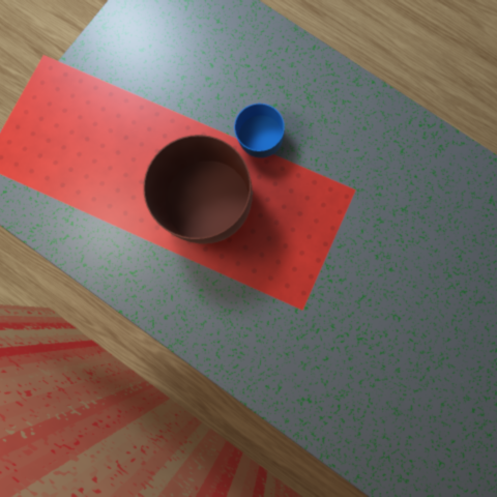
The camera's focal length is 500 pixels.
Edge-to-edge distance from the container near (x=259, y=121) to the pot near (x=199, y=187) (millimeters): 27
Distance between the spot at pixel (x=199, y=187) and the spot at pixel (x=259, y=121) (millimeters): 171
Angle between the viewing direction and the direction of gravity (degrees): 10
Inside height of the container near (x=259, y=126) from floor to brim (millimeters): 43
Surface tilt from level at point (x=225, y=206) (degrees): 0
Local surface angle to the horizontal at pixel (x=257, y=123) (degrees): 0
